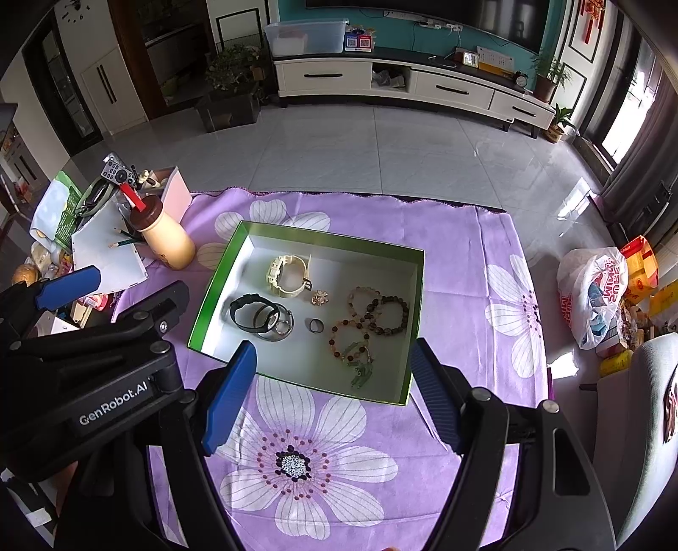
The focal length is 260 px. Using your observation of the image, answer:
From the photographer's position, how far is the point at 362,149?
4.010ft

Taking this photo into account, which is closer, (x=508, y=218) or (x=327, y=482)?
(x=327, y=482)

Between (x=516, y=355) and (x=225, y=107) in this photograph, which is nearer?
(x=516, y=355)

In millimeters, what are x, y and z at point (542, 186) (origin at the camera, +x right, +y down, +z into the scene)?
(1267, -549, 1155)

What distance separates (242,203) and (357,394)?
1.337 feet

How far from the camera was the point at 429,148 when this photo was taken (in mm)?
1241

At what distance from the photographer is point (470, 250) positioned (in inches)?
16.74

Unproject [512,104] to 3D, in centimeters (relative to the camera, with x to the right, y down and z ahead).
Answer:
(123.2, -119.4, 120.5)

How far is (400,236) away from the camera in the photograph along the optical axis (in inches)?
17.34

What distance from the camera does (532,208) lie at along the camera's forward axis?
3.465ft

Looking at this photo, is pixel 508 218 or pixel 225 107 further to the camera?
pixel 225 107

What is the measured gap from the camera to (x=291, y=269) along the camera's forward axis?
1.336ft

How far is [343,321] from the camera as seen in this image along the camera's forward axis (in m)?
0.37

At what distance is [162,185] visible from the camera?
414 millimetres

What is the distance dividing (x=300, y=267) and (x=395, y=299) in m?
0.15

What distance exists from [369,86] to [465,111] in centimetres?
70.8

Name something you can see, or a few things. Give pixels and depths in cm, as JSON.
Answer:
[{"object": "purple floral cloth", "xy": [457, 237], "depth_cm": 43.8}, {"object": "silver watch", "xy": [282, 326], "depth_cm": 36.7}]

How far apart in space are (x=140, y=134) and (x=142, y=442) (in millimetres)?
2590
